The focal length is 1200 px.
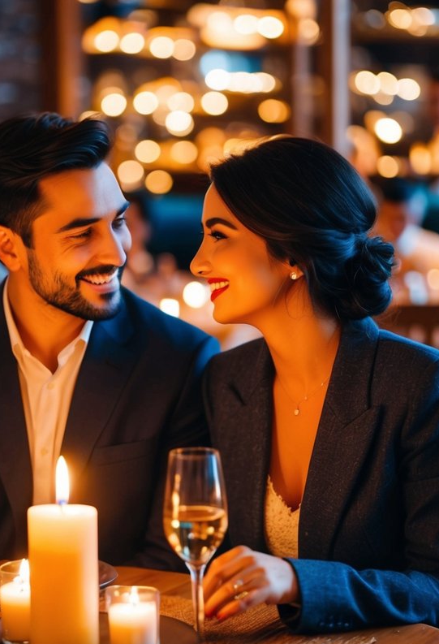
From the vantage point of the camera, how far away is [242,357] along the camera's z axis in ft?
6.93

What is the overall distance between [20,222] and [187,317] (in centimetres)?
199

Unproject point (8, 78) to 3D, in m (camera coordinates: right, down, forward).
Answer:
(-1.09, -1.26, 6.21)

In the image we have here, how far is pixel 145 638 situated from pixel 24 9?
5.39 metres

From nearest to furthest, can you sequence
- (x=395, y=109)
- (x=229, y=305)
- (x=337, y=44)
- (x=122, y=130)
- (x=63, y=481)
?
(x=63, y=481), (x=229, y=305), (x=337, y=44), (x=122, y=130), (x=395, y=109)

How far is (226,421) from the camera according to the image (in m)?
2.05

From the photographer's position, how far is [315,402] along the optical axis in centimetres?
204

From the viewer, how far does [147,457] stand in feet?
6.99

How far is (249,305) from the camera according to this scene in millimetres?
2001

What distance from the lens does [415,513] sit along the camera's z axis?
177 centimetres

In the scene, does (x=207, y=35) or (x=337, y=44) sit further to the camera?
(x=207, y=35)

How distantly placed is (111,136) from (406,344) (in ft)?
2.29

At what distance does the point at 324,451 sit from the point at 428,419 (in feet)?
0.55

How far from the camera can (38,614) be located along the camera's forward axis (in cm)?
135

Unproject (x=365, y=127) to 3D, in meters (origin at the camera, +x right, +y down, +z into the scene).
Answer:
(1.17, -1.56, 9.65)

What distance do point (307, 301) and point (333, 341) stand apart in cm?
8

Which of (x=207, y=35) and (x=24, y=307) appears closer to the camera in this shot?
(x=24, y=307)

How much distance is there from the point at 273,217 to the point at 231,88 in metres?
6.61

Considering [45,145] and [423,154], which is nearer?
[45,145]

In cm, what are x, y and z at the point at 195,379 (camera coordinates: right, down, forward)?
(-4, 11, 219)

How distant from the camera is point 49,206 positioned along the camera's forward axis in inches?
86.4

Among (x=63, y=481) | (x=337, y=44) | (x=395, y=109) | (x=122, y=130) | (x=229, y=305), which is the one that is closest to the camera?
(x=63, y=481)

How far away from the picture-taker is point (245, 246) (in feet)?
6.57
